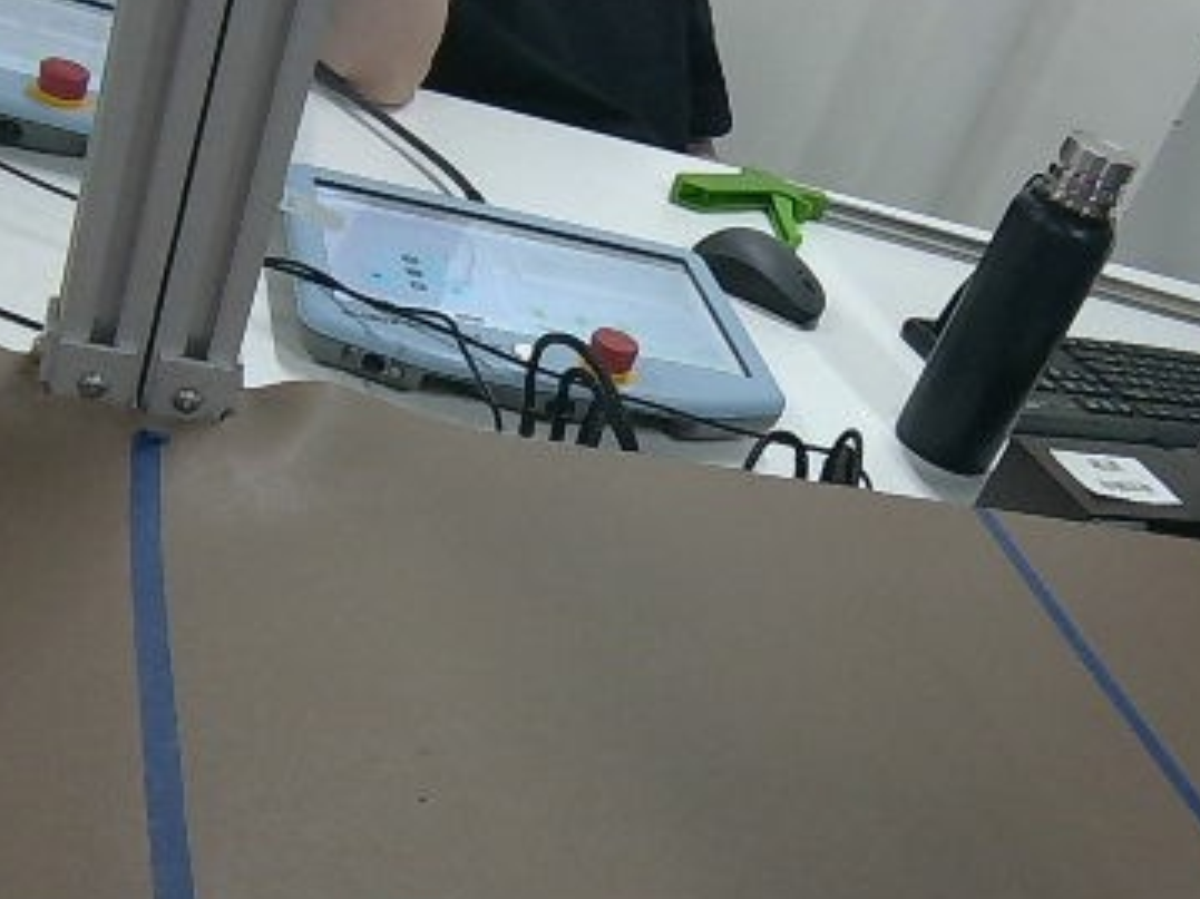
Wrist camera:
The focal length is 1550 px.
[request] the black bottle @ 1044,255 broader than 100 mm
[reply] No
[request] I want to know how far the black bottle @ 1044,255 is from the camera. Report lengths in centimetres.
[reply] I'd say 96.6 cm.
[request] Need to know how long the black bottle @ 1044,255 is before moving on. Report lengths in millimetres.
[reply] Approximately 228 mm.
